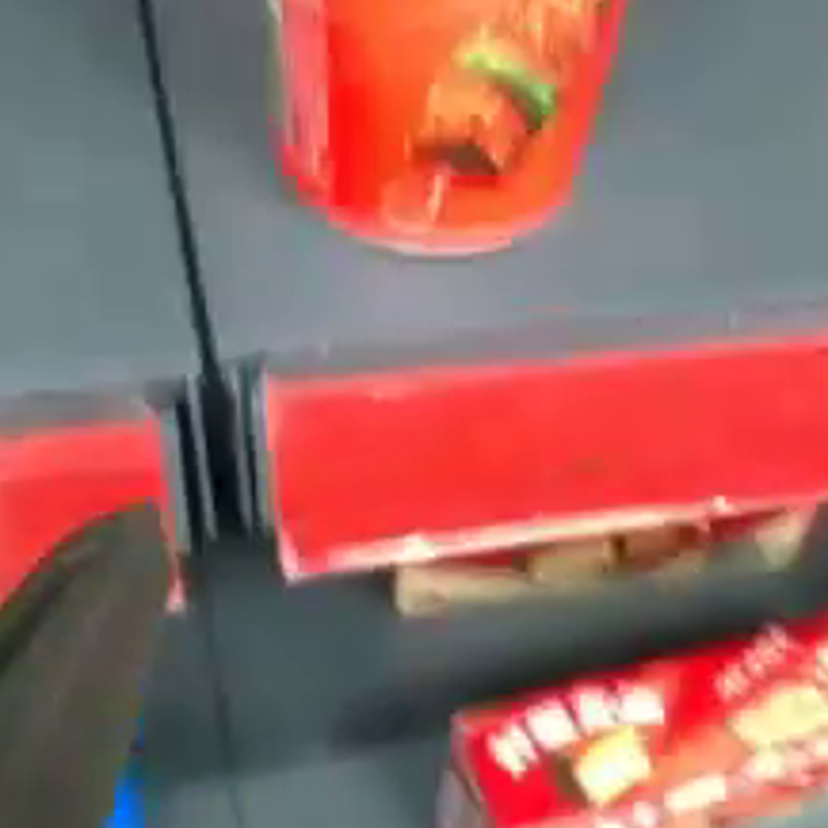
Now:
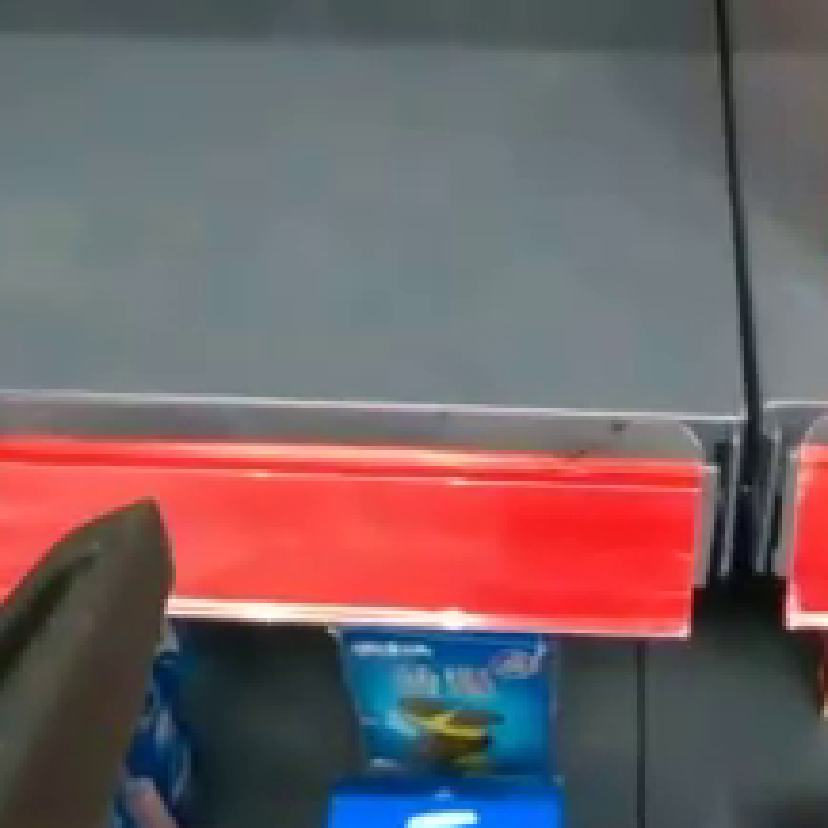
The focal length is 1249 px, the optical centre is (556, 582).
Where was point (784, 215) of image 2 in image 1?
[219, 127]
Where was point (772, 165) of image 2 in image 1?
[201, 72]
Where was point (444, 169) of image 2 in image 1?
out of view
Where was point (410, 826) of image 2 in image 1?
out of view
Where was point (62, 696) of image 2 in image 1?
on the gripper
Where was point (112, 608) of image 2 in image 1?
on the gripper
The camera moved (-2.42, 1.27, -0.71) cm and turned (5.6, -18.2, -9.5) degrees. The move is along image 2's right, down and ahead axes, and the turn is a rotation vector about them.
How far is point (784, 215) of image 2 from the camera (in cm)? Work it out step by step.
Match in image 1: (219, 127)
Lens distortion: small
With the camera's turn undone = (219, 127) rotated by (-5.6, 18.2, 9.5) degrees = (691, 256)
Disparity in x = 691 - 784 = -93 px
Pixels from centre = 691 - 556 = 135 px
Depth = (focal length · move right - pixels from centre · move ahead) / disparity = (1249 · (-2.42) - 135 · (-0.71)) / (-93) = (-3022.58 - (-95.85)) / (-93) = -2926.73 / (-93) = 31.5 cm
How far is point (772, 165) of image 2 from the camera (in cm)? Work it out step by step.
Match in image 1: (201, 72)
Lens distortion: small
With the camera's turn undone = (201, 72) rotated by (-5.6, 18.2, 9.5) degrees = (683, 205)
Disparity in x = 683 - 772 = -89 px
Pixels from centre = 683 - 556 = 127 px
Depth = (focal length · move right - pixels from centre · move ahead) / disparity = (1249 · (-2.42) - 127 · (-0.71)) / (-89) = (-3022.58 - (-90.17)) / (-89) = -2932.41 / (-89) = 32.9 cm
